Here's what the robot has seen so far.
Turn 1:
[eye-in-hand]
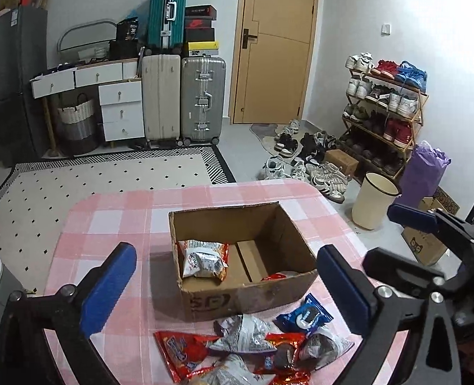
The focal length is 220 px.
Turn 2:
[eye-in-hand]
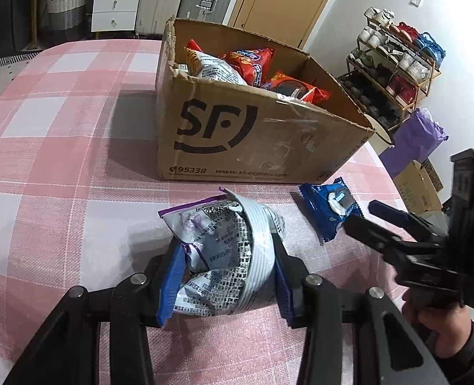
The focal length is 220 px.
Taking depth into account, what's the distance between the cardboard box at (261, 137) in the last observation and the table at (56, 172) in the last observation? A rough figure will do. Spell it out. Two hundred twelve millimetres.
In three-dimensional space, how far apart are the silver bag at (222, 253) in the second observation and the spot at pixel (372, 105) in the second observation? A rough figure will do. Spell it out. Two thousand two hundred twenty-two millimetres.
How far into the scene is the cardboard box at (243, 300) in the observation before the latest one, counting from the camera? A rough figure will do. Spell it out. Three hundred thirty millimetres.
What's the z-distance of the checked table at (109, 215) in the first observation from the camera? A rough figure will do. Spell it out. Five hundred fifty-two millimetres.
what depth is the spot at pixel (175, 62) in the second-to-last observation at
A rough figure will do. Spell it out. One thousand six hundred forty-two millimetres.
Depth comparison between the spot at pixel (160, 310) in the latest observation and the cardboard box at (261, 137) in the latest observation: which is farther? The cardboard box at (261, 137) in the latest observation.
